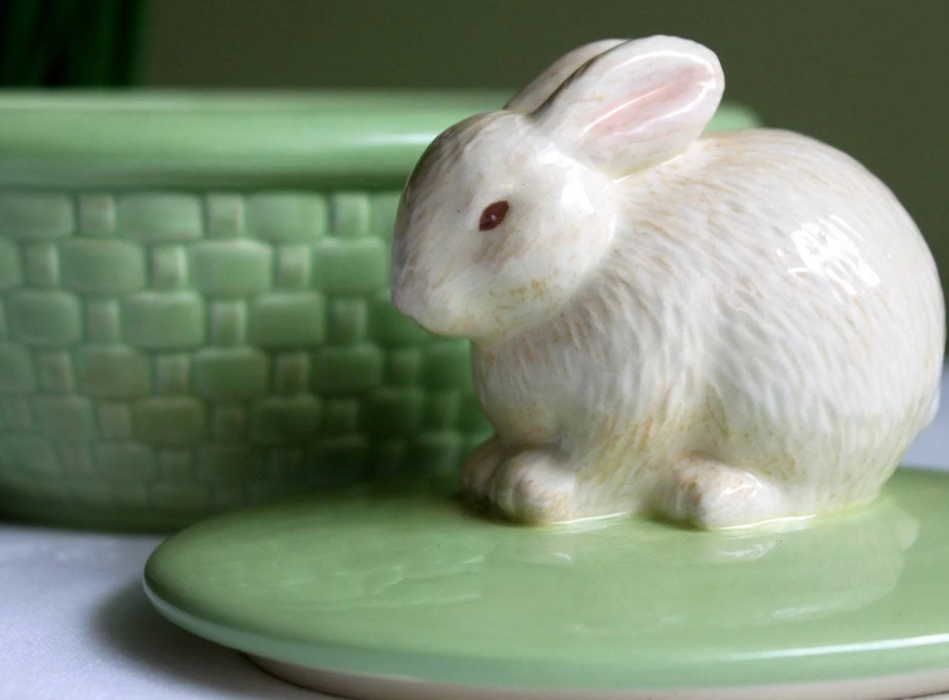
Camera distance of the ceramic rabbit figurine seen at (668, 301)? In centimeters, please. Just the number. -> 39.3
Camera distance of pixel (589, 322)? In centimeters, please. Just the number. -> 39.6
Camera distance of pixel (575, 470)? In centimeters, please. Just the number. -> 40.4
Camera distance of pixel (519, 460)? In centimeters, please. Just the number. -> 41.0
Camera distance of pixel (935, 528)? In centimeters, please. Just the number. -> 40.1
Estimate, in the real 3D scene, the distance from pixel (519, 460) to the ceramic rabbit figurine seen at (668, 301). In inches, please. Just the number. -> 1.6
